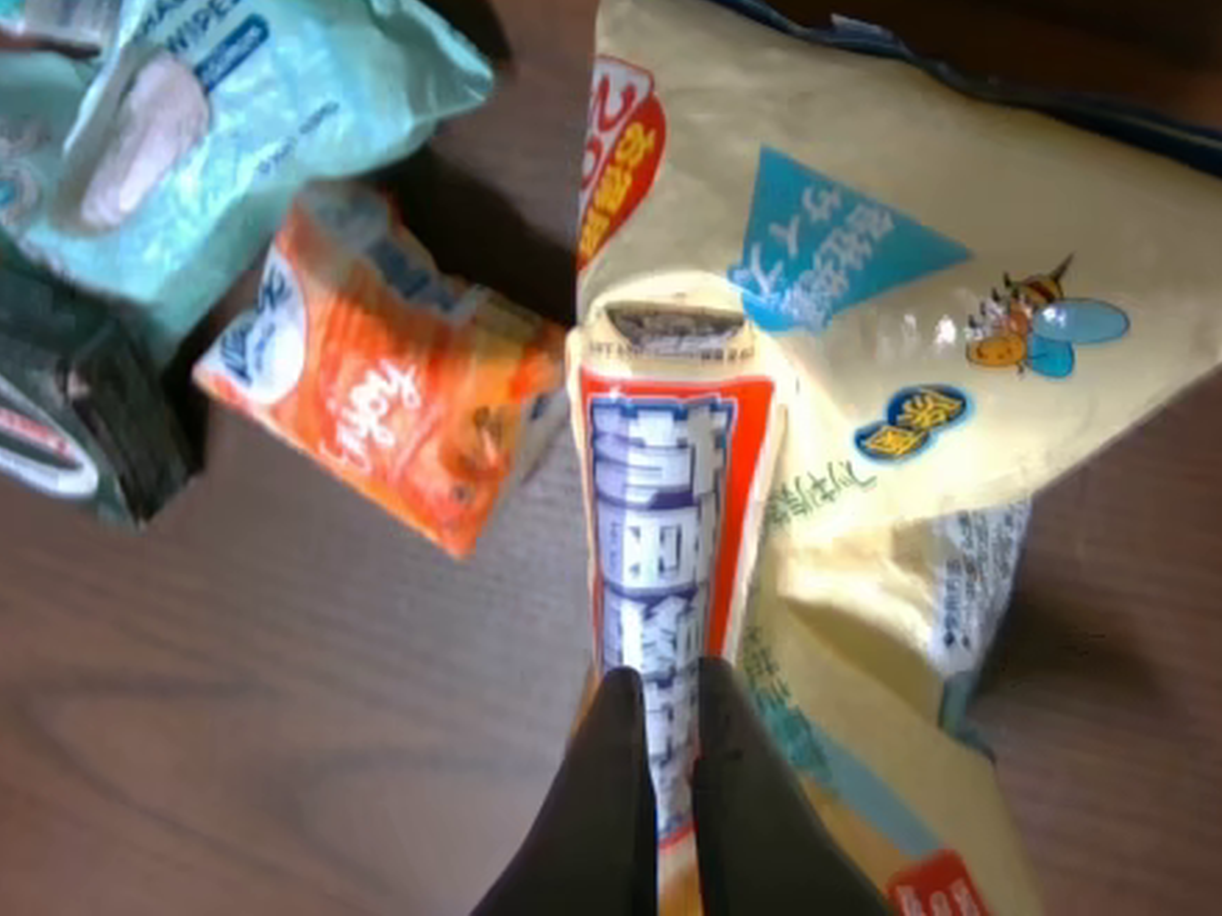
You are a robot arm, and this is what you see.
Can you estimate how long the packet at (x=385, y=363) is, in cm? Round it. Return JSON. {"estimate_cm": 7}
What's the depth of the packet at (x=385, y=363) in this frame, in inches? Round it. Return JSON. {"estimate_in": 7}
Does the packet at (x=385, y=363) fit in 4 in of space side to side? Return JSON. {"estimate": true}
